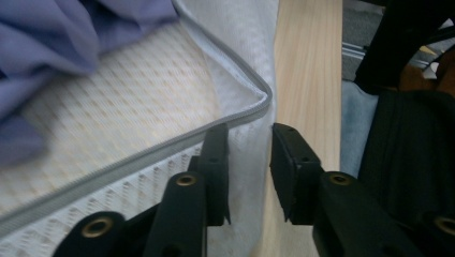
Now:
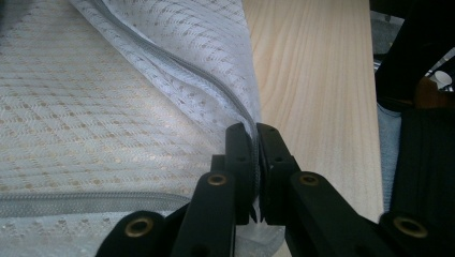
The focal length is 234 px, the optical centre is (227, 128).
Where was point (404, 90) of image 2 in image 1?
[389, 78]
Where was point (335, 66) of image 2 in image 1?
[306, 47]
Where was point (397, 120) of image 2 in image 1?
[373, 101]
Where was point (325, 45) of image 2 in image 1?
[298, 28]
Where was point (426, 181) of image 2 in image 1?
[394, 152]
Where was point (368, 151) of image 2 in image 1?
[332, 119]
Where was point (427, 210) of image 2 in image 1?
[392, 176]
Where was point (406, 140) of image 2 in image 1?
[378, 117]
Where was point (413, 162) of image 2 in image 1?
[383, 135]
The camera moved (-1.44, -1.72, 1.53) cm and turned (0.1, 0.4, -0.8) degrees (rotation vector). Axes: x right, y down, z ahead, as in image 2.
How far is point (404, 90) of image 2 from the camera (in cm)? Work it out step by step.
In image 1: (389, 78)
Lens distortion: small
Without the rotation = (389, 78) rotated by (-0.1, -0.4, 0.8) degrees = (387, 81)
Shift in x = 387 − 404 = -17 px
Pixels from centre = 387 − 227 = 160 px
Depth = (focal length × move right − pixels from centre × move ahead) / shift = (234 × (-1.44) − 160 × 1.53) / (-17) = (-336.96 − 244.8) / (-17) = -581.76 / (-17) = 34.2 cm
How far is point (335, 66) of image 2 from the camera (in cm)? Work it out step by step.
In image 1: (306, 47)
Lens distortion: small
Without the rotation = (306, 47) rotated by (-0.1, -0.4, 0.8) degrees = (305, 49)
Shift in x = 305 − 335 = -30 px
Pixels from centre = 305 − 227 = 78 px
Depth = (focal length × move right − pixels from centre × move ahead) / shift = (234 × (-1.44) − 78 × 1.53) / (-30) = (-336.96 − 119.34) / (-30) = -456.3 / (-30) = 15.2 cm
